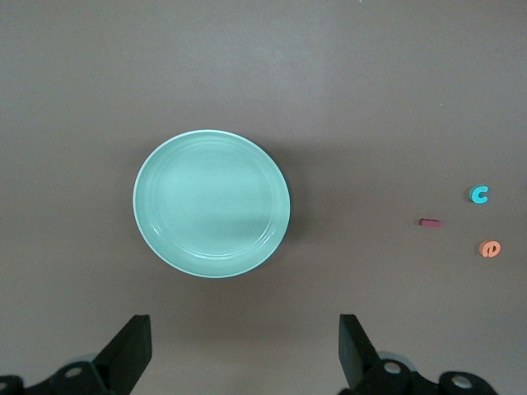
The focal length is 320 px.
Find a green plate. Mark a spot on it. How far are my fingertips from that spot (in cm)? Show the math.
Where the fingertips would meet: at (246, 321), depth ~ 16.4 cm
Green plate: at (211, 195), depth ~ 42.4 cm
Ahead = object depth - fingertip depth = 42.4 - 16.4 = 26.0 cm
Right of the fingertips ~ -6.2 cm
Down from the fingertips ~ -7.0 cm
Straight-line distance = sqrt(ahead**2 + right**2 + down**2) = sqrt(26.0**2 + (-6.2)**2 + (-7.0)**2) = 27.6 cm
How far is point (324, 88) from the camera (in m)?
0.390
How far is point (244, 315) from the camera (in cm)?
48.3
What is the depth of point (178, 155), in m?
0.405
